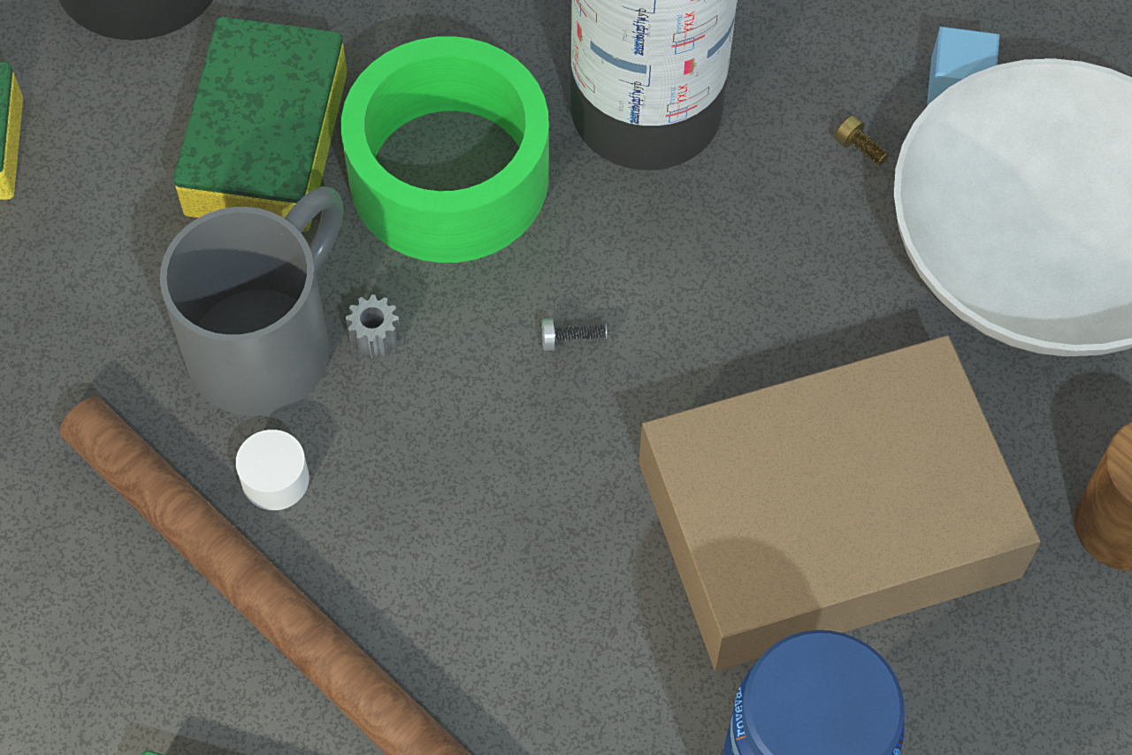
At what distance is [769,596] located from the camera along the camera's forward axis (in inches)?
36.43

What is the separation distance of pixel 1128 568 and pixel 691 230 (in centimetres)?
26.0

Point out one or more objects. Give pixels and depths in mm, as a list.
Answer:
- gear (373, 318): 1025 mm
- cylinder (272, 469): 976 mm

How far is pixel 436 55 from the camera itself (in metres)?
1.043

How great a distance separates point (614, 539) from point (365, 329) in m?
0.151

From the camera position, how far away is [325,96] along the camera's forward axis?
1.049m

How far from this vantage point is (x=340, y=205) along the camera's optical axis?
39.65 inches

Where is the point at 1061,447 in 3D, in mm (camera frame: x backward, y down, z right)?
(-1006, 32, 228)

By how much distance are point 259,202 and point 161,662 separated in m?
0.223

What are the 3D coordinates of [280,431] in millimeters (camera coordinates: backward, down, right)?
(-984, 25, -129)

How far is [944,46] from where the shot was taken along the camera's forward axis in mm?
1070

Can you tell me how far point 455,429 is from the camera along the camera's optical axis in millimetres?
1008

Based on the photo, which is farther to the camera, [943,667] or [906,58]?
[906,58]

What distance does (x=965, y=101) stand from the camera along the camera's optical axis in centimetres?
105.0

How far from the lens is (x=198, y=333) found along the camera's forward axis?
94.5cm

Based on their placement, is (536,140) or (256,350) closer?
(256,350)

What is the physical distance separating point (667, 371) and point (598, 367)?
3.2cm

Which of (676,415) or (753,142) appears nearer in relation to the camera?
(676,415)
